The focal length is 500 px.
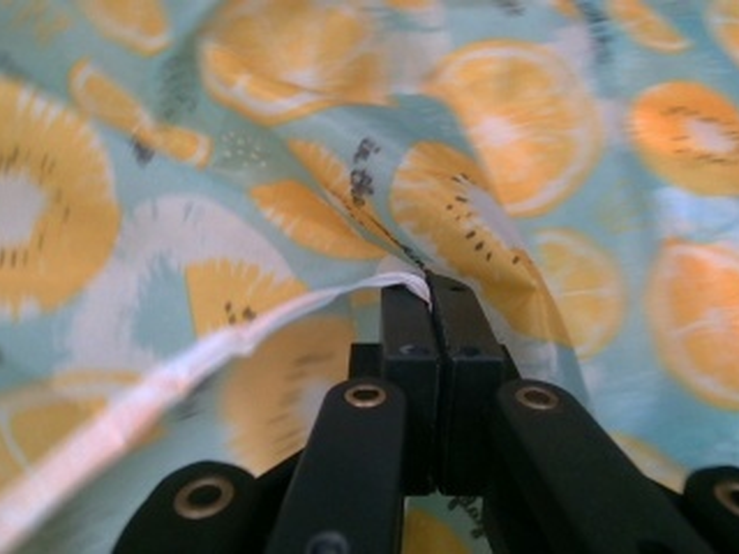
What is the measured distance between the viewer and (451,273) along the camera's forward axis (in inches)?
4.48

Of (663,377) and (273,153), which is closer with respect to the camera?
(663,377)

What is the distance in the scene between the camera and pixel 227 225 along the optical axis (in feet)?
0.40

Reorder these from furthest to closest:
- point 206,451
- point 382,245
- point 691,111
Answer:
point 691,111, point 382,245, point 206,451

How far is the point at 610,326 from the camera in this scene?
114 millimetres

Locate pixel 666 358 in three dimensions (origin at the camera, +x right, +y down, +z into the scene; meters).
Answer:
(0.065, 0.018, 0.109)

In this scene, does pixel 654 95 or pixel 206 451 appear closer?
pixel 206 451

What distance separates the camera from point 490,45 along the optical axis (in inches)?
6.49

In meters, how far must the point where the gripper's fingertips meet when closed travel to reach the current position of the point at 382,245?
0.02

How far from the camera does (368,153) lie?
0.12 m

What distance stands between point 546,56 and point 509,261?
9.3 centimetres

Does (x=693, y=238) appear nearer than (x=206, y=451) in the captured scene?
No

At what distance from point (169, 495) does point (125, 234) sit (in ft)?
0.29

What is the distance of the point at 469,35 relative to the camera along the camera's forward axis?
0.17m

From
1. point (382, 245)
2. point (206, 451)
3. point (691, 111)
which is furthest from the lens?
point (691, 111)

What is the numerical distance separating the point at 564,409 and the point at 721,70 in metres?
0.17

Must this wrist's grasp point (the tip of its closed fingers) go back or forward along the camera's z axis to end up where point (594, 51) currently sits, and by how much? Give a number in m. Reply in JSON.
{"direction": "forward", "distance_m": 0.055}

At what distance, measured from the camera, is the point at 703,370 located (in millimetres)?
107

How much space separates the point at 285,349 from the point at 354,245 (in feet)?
0.10

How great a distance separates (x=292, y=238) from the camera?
4.57 inches

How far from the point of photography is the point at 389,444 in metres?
0.06

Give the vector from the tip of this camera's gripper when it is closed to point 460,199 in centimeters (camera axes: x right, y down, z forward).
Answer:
(1.2, -2.4, 0.3)

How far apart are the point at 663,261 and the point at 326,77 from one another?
0.370 ft

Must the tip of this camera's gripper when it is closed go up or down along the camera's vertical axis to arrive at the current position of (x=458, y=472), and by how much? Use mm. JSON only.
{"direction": "down", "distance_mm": 24}

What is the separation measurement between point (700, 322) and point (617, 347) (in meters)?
0.02

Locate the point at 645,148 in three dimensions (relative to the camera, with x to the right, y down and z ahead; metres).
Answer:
(0.084, -0.039, 0.152)

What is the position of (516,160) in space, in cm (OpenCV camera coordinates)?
(4.2, -3.4, 14.4)
